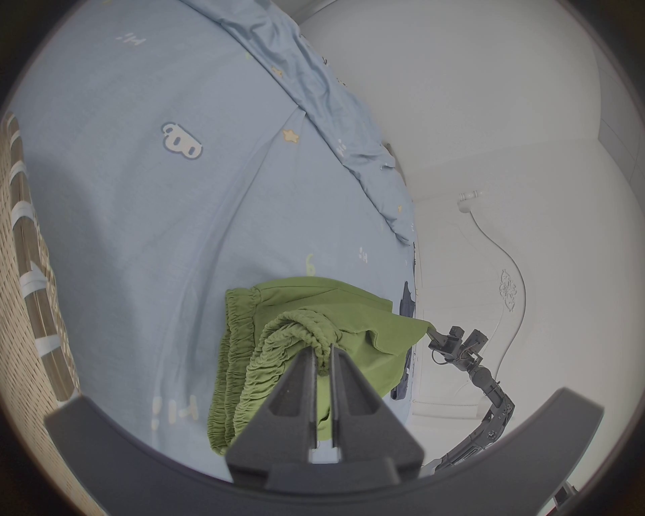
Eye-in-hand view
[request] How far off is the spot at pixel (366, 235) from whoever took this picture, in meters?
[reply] Somewhere near 0.461 m.
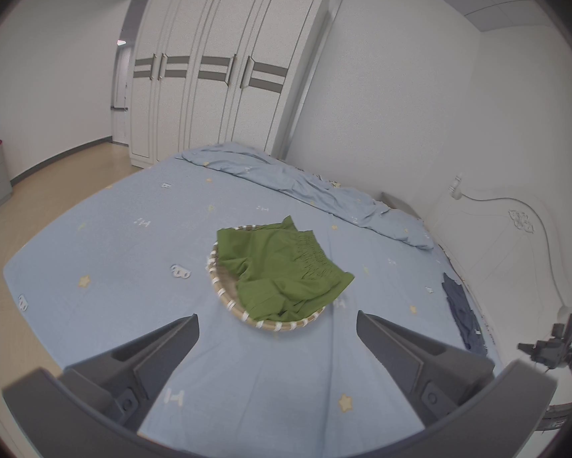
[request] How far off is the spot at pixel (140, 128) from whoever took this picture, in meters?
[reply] Somewhere near 1.237 m.
